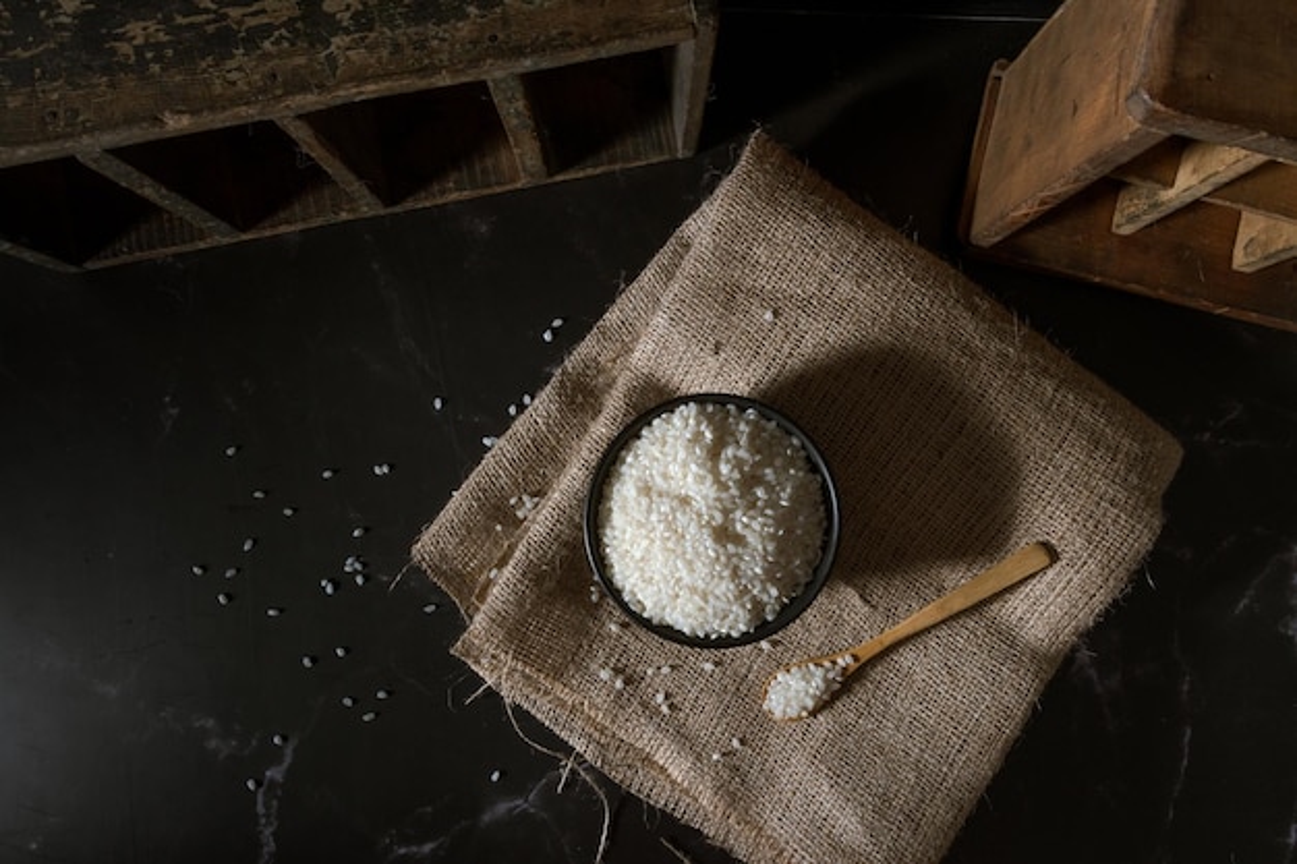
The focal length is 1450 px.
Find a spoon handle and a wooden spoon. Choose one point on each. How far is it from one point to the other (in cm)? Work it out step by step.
Spoon handle: pixel (958, 599), depth ≈ 65.2 cm
Wooden spoon: pixel (920, 620), depth ≈ 65.4 cm
Difference across the image ≈ 1.9 cm
Depth difference = 65.4 - 65.2 = 0.2 cm
Total distance = √(difference across the image² + depth difference²) = √(1.9² + 0.2²) = 1.9 cm
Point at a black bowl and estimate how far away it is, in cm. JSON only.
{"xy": [794, 601], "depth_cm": 62.3}
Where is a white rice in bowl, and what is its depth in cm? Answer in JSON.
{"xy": [711, 521], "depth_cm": 60.8}
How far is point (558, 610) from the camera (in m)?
0.664
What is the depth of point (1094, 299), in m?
0.741
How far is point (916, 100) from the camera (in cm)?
75.3
